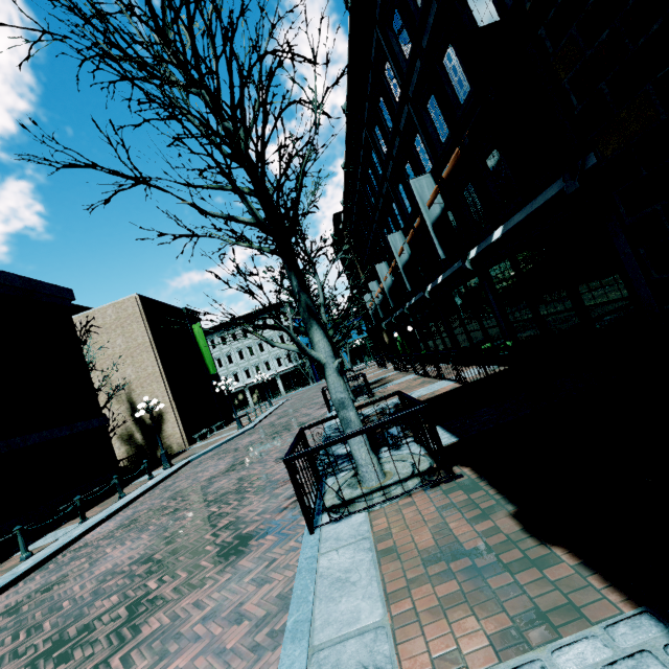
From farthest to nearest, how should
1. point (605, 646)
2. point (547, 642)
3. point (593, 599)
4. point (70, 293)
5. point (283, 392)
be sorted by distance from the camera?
point (283, 392), point (70, 293), point (593, 599), point (547, 642), point (605, 646)

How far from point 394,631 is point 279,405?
29679mm

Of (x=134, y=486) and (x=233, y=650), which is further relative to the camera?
(x=134, y=486)

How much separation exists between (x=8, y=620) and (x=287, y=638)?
20.8 ft

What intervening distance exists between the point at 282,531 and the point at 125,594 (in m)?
2.49

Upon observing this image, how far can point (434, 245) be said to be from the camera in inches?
556

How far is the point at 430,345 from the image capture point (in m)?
20.2

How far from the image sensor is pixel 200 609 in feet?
12.7

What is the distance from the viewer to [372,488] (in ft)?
16.5

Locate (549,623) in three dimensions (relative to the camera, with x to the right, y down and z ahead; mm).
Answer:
(1362, 1833, 2121)

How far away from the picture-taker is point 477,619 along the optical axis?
2334mm

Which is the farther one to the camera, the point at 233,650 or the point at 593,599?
the point at 233,650

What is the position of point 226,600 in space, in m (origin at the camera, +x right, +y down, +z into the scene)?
(-1.25, 3.08, 3.87)

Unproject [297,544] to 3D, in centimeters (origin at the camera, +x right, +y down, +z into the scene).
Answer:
(-50, 285, 454)

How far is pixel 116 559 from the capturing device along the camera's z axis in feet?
21.7

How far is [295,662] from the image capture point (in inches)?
97.9

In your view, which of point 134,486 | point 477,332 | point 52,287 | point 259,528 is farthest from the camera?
point 52,287

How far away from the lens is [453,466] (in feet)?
15.8

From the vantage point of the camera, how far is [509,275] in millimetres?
9664

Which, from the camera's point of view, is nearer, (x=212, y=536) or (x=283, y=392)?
(x=212, y=536)

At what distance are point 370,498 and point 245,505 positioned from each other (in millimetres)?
3488

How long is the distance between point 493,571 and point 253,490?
20.4 ft

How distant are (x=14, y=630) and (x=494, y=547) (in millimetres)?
7292
